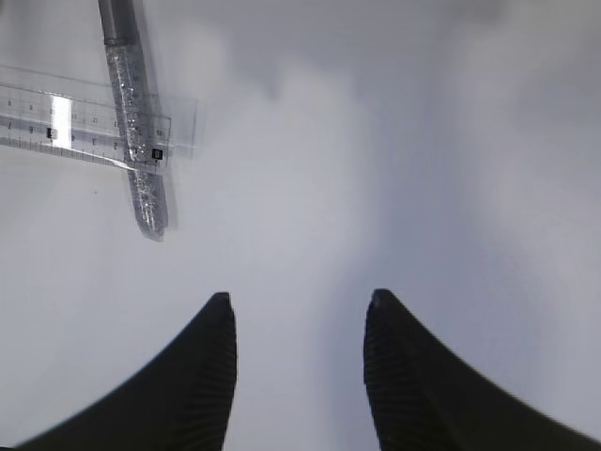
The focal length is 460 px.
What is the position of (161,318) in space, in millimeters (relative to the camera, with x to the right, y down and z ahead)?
(-82, 65, 272)

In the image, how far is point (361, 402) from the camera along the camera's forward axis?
29.0cm

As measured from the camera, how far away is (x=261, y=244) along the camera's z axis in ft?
0.838

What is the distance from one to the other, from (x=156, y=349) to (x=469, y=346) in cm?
18.6

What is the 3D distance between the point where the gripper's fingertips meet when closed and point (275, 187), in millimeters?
129

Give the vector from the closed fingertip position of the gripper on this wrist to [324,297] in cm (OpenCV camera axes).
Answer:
(1.4, 2.6, 14.4)

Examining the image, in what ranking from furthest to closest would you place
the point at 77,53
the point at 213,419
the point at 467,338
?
the point at 467,338 > the point at 77,53 > the point at 213,419

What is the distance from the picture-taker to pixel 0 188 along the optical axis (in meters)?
0.246

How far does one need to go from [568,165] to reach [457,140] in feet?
0.193

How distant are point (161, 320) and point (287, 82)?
0.156m

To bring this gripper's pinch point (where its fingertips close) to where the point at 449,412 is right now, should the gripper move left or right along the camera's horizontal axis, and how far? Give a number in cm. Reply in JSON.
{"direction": "right", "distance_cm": 2.3}

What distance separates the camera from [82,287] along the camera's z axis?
26.6 centimetres

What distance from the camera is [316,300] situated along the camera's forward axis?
0.266m

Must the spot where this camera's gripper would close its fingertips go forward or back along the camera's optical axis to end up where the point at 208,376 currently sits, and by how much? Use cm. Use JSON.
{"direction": "back", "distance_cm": 3.2}

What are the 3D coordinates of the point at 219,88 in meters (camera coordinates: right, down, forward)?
(-0.041, -0.059, 0.228)

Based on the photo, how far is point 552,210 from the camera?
9.69 inches

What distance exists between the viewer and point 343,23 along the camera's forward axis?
0.217 metres

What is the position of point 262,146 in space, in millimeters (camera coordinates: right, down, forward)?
(-21, -32, 237)

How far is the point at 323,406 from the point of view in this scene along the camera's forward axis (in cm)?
29.1

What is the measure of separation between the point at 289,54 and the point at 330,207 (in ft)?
0.263

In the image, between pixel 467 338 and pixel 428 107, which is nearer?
pixel 428 107

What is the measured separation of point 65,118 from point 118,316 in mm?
116

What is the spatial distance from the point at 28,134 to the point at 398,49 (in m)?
0.184

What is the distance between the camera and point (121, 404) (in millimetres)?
71

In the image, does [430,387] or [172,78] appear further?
[172,78]

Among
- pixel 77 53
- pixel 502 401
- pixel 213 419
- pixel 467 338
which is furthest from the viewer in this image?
pixel 467 338

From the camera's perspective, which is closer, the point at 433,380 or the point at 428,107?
the point at 433,380
